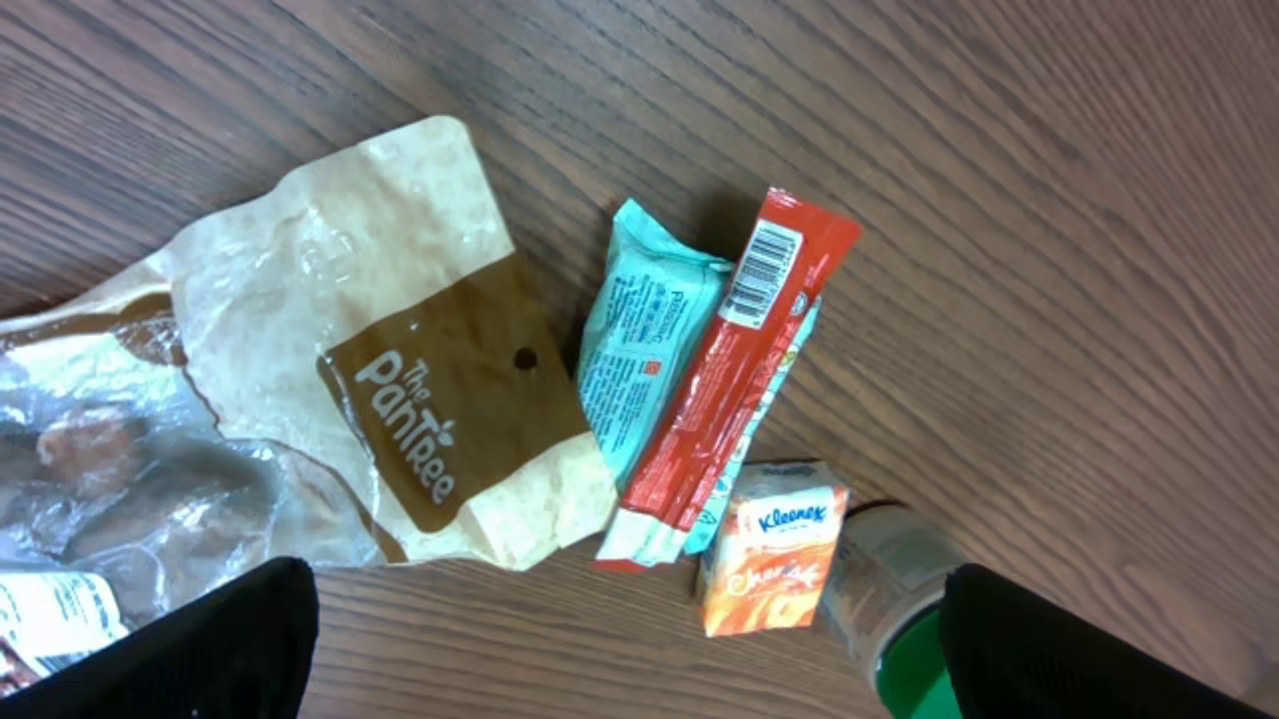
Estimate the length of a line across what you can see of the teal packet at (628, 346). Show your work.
Physical size ≈ 3.7 cm
Endpoints: (586, 325), (682, 374)
Apparent size = √((682 − 586)² + (374 − 325)²) = 108 px
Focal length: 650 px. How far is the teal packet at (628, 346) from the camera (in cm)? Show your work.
Distance = focal length × physical size / apparent size = 650 × 3.7 / 108 = 22.3 cm
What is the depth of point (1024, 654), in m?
0.075
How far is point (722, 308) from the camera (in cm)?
20.2
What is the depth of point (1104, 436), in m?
0.325
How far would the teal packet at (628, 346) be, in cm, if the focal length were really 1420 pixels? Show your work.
Distance = focal length × physical size / apparent size = 1420 × 3.7 / 108 = 48.6 cm
